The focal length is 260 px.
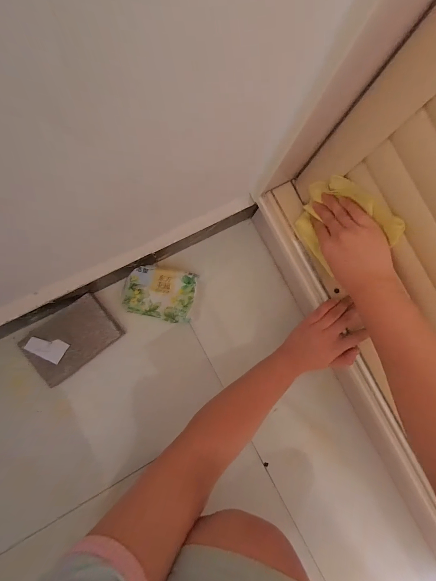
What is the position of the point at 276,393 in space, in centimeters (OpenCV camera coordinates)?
(8.9, 15.9, 40.0)

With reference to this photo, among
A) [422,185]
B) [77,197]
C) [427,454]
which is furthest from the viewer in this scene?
[77,197]

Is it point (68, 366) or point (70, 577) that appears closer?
point (70, 577)

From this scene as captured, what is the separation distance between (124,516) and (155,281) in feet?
1.076

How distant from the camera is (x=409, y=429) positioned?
9.85 inches

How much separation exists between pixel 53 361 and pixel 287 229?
445mm

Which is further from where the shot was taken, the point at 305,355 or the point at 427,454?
the point at 305,355

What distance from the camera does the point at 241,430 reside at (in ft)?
1.151

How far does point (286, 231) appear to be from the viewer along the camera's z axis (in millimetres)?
437

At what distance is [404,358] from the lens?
0.891 ft

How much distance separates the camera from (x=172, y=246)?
46.5cm

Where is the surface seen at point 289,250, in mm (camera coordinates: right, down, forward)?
(122, -69, 447)

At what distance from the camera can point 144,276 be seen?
471 mm

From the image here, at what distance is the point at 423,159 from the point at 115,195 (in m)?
0.475

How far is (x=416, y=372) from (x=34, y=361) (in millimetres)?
523

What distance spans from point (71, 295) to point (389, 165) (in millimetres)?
482

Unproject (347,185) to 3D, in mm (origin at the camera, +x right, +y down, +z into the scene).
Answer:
(171, -139, 345)

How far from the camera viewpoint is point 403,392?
26.4 centimetres

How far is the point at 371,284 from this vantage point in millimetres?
312

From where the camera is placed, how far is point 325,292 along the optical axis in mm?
434

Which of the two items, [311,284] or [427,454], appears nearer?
[427,454]

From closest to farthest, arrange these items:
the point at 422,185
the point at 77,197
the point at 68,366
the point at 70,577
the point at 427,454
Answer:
1. the point at 70,577
2. the point at 427,454
3. the point at 422,185
4. the point at 77,197
5. the point at 68,366

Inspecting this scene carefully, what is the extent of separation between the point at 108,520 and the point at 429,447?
297 millimetres
